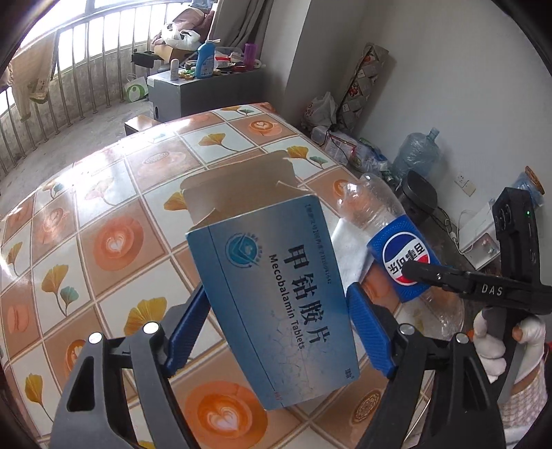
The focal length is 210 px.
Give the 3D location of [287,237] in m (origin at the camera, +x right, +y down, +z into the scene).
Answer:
(0.005, 0.003, 0.104)

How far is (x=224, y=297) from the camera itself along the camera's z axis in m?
0.097

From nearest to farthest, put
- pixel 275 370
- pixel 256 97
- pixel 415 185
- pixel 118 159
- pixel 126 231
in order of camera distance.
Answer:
pixel 275 370, pixel 126 231, pixel 118 159, pixel 415 185, pixel 256 97

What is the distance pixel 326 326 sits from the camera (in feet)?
0.339

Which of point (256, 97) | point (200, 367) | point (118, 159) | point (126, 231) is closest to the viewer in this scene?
point (200, 367)

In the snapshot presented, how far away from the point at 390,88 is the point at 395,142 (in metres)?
0.400

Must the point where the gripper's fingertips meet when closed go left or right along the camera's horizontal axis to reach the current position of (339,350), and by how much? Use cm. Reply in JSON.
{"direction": "right", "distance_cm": 3.6}

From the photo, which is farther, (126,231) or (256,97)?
(256,97)

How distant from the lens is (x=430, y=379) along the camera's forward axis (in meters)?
0.149

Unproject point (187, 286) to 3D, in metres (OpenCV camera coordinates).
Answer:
(-0.080, 0.049, 0.176)

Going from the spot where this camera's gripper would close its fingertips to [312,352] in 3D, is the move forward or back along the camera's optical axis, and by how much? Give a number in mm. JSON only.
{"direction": "back", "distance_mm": 29}

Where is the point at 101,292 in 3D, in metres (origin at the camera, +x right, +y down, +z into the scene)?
(-0.169, 0.058, 0.147)

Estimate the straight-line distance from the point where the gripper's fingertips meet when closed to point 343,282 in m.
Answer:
0.108

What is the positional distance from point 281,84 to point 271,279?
50.86 inches

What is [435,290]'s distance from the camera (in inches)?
8.91

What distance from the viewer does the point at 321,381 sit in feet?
0.330

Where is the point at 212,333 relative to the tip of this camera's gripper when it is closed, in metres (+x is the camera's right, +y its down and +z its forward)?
(-0.054, 0.050, 0.027)

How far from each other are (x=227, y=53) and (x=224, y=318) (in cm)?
133.2

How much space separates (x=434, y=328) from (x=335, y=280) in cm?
21.4

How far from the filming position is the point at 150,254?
18.4 cm

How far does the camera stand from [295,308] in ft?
0.333

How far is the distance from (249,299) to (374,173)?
1310mm

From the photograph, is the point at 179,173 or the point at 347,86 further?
the point at 347,86

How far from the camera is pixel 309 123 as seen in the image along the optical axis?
128.9 cm

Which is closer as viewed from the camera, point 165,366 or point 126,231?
point 165,366

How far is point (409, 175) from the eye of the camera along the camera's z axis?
96.7 cm

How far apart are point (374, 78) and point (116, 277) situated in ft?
5.153
